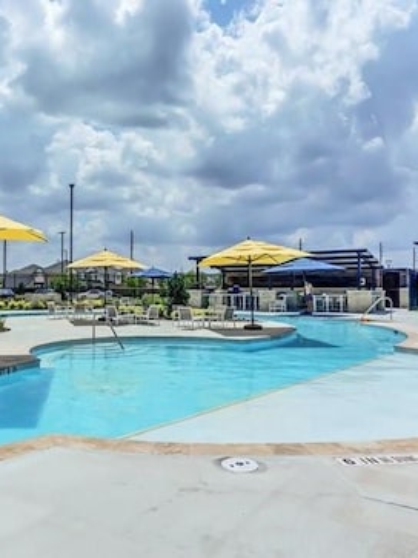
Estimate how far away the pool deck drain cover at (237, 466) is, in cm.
354.1
